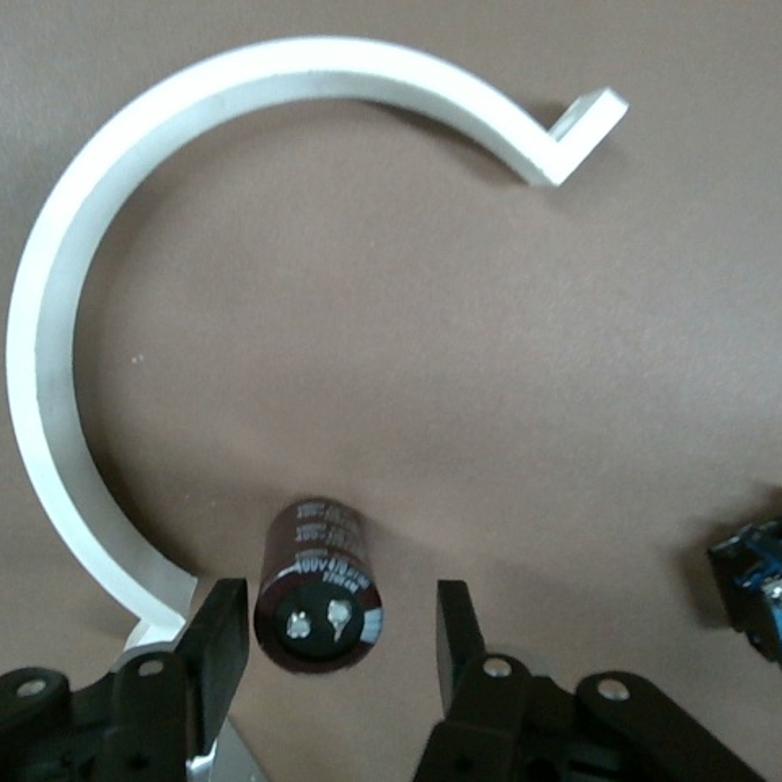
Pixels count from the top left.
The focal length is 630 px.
From which side should air be blown at the white C-shaped strip to move it away from the photo's middle, right or left?
Answer:
right
Taking x as the pixel column, increasing rightward, which object would argmax over x return: the capacitor or the white C-shaped strip?
Answer:
the capacitor
Counting pixel rows from the top of the image, which of the capacitor or the white C-shaped strip has the higher row index?
Answer:
the capacitor
Plotting raw top-origin pixel (x, y) centers on a standard y-up chart, which point sits nearer the chart's bottom, the white C-shaped strip or the capacitor?
Answer:
the white C-shaped strip
